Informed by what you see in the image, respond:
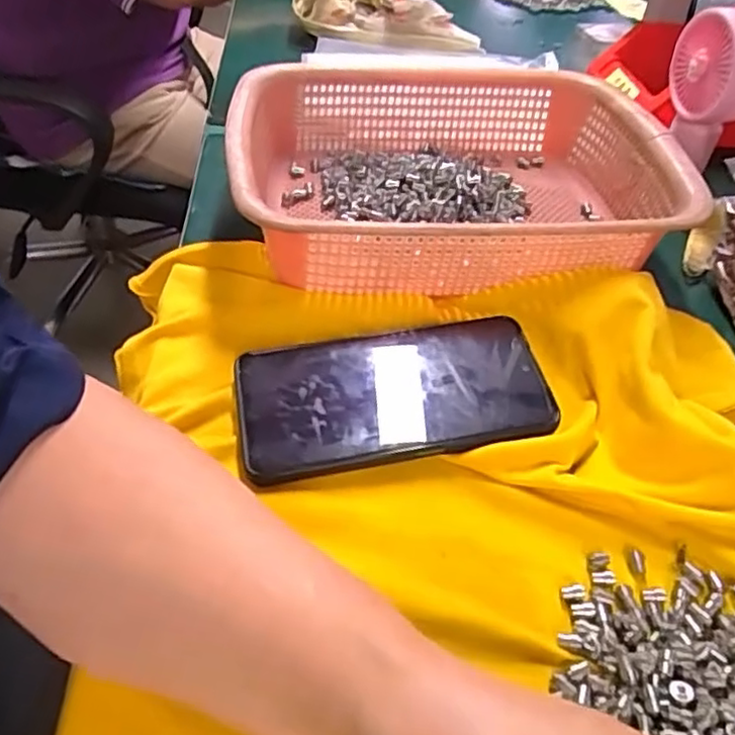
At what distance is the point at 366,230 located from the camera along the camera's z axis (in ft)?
1.169

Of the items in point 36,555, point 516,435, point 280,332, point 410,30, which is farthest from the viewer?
point 410,30

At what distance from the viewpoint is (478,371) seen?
0.363 metres

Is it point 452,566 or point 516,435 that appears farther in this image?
point 516,435

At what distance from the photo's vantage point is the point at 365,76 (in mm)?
493

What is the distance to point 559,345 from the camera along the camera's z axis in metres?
0.384

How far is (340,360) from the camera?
1.193 ft

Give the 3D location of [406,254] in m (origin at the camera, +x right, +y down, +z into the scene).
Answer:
(0.023, -0.066, 0.382)

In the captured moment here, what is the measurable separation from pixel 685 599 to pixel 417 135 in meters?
0.384

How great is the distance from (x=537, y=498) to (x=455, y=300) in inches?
5.50

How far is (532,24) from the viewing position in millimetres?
846

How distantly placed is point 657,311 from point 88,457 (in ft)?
0.955

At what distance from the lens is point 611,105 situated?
0.494 m

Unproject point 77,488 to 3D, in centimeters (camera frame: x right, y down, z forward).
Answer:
(-10.3, 4.2, 24.0)

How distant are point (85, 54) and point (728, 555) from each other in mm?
999

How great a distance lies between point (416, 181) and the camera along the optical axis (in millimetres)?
479

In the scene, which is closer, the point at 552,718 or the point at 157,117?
the point at 552,718

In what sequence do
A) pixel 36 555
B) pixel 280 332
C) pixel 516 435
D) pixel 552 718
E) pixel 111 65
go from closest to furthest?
pixel 552 718 < pixel 36 555 < pixel 516 435 < pixel 280 332 < pixel 111 65

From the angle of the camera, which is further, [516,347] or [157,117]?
[157,117]

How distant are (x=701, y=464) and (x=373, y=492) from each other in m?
0.159

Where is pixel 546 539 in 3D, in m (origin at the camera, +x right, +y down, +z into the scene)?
(0.084, 0.080, 0.322)

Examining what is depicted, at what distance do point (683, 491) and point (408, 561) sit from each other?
0.453ft

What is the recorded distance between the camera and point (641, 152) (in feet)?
1.482
